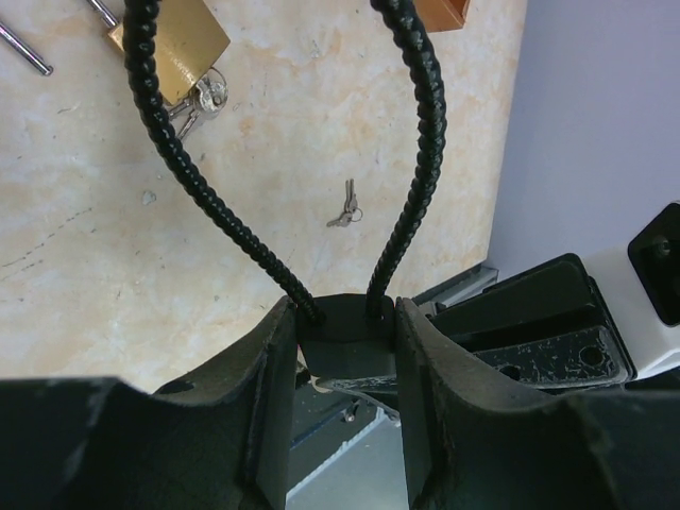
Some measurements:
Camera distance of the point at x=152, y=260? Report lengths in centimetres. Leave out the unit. 25.9
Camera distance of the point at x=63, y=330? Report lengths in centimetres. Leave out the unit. 22.9
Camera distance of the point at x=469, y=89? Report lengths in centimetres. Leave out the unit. 53.2
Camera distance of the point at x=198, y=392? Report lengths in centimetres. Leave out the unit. 6.8
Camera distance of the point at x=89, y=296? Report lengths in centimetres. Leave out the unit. 23.5
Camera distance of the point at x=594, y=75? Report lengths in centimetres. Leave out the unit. 61.3
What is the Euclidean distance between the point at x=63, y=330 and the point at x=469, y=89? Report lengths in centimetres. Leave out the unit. 50.7
